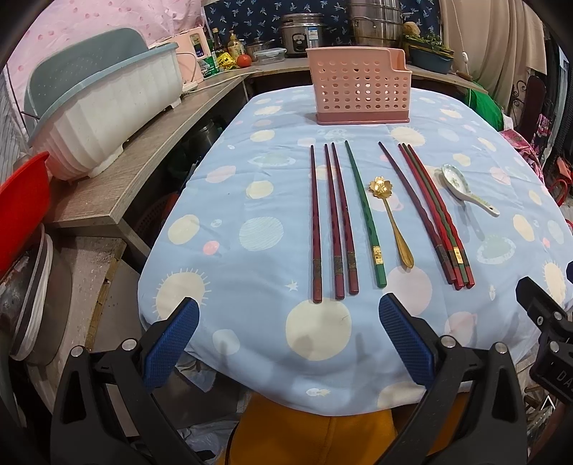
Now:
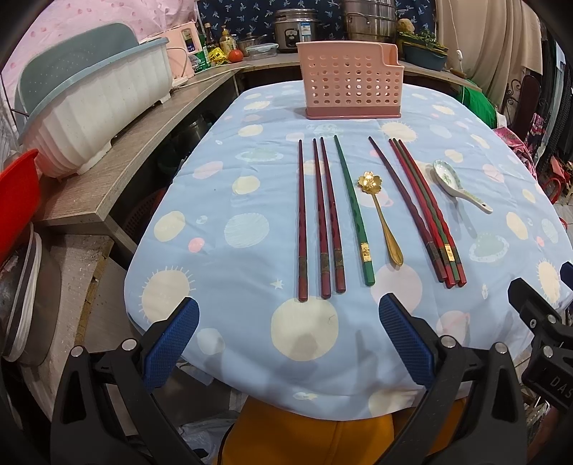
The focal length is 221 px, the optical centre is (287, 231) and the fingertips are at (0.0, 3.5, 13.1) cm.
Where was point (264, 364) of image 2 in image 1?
[278, 363]
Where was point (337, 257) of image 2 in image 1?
[350, 260]
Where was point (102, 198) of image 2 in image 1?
[116, 201]
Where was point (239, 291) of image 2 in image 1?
[253, 293]
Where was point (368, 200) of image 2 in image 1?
[379, 205]
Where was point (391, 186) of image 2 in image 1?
[401, 191]
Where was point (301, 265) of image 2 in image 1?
[315, 267]
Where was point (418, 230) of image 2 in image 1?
[427, 233]
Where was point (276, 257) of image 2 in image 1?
[290, 260]
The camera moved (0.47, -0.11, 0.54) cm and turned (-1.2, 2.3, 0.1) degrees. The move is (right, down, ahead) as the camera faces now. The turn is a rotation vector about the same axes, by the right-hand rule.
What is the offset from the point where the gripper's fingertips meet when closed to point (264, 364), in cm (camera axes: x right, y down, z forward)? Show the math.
In image 1: (278, 363)
Lens distortion: too large to triangulate
Depth by eye ≈ 14.3 cm
Right of the camera ≈ -1.7 cm
Down from the camera ≈ 9.9 cm
From the fingertips = (right, down, depth) - fingertips = (-1.7, 9.9, 14.3) - (0.0, 3.5, 13.1) = (-1.7, 6.4, 1.2) cm
Between the fingers? no
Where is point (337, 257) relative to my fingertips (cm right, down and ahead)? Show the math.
In image 1: (350, 260)
Lens distortion: small
Corrected for the turn = (350, 260) rotated by (1.2, -2.3, -0.1) degrees = (340, 255)
Shift in x = 340 - 337 = 3 px, too small to triangulate
Depth by eye ≈ 18.5 cm
Right of the camera = (x - centre x) × depth / focal length = (337 - 287) × 18.5 / 221 = 4.2 cm
Down from the camera = (y - centre y) × depth / focal length = (257 - 231) × 18.5 / 221 = 2.2 cm
From the fingertips = (right, down, depth) - fingertips = (4.2, 2.2, 18.5) - (0.0, 3.5, 13.1) = (4.2, -1.3, 5.4) cm
Between the fingers? no
